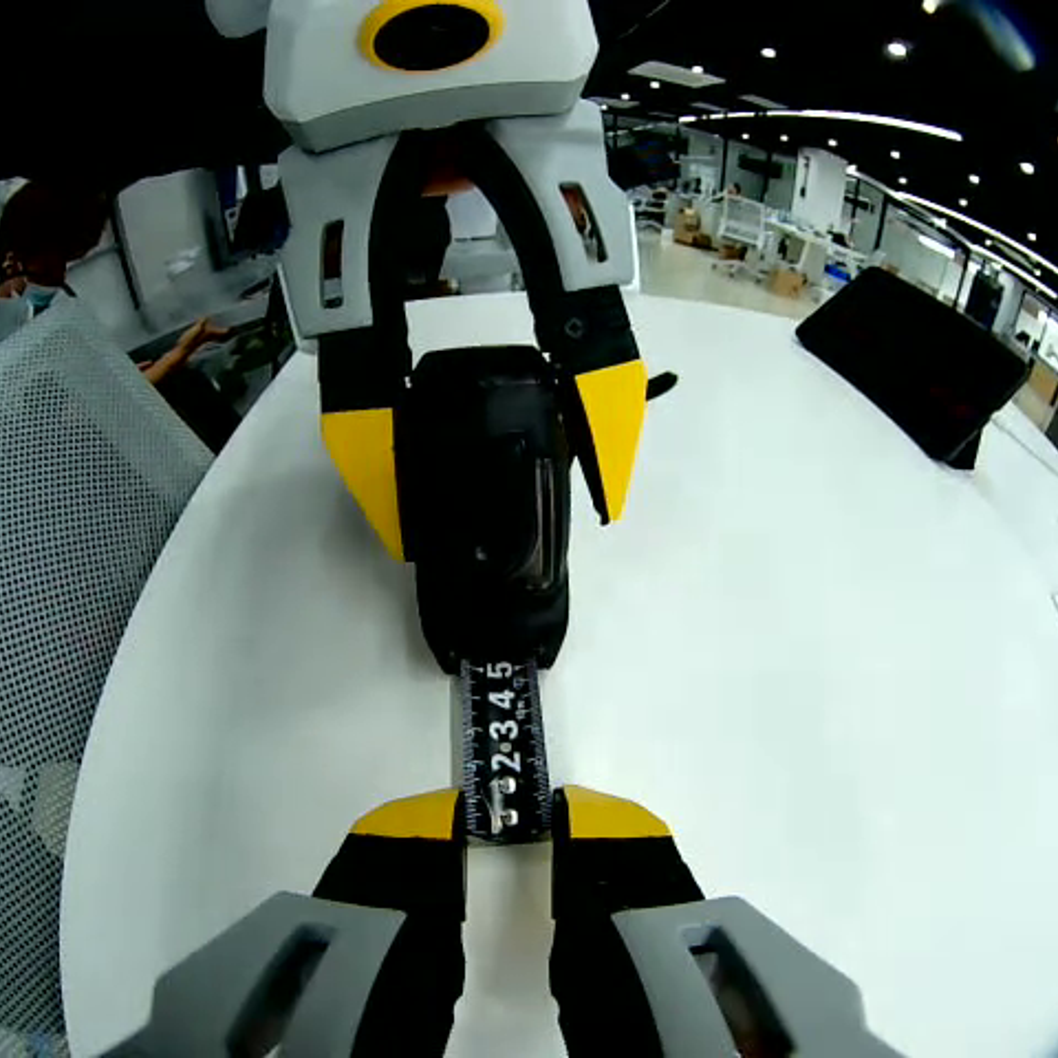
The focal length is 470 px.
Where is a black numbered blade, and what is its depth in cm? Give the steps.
Position in the image: (503, 739)
Opposite edges: (462, 753), (544, 751)
Span in the image = √((544 - 462)² + (753 - 751)²) = 82 px
True span ≈ 2.3 cm
Distance = focal length × true span / span in the image = 470 × 2.3 / 82 = 13.2 cm
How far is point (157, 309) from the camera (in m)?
0.854
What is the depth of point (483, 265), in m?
0.965
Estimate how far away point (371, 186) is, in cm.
9.3
